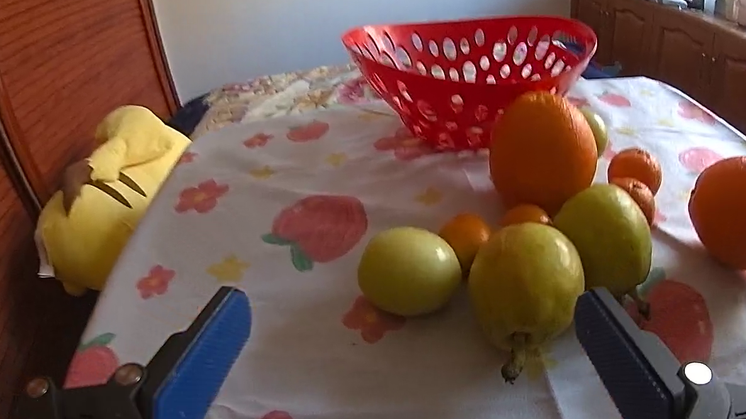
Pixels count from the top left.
Guess how far the yellow plush toy @ (88, 220) is from the lens. I need it in centimeters. Number only. -> 39.0
What's the green apple @ (409, 269)'s width, in centimeters? Number only. -> 5.2
The green apple @ (409, 269) from the yellow plush toy @ (88, 220), distance, in centimeters? Number only. -> 49.0
